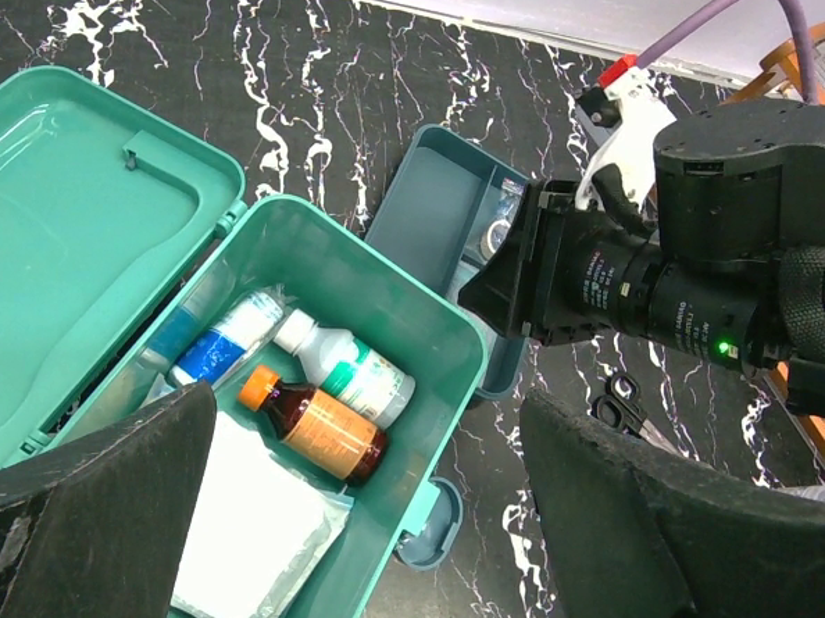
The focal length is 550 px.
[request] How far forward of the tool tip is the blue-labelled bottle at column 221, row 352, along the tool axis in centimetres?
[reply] Estimated 13.3cm.
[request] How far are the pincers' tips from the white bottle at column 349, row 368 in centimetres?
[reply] Looks like 21.6cm.
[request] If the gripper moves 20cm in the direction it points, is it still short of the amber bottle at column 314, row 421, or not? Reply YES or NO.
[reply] NO
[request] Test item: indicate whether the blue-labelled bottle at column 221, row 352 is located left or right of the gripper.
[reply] Left for the blue-labelled bottle at column 221, row 352.
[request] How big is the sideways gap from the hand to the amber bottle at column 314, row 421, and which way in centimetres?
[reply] 3.4cm left or so.
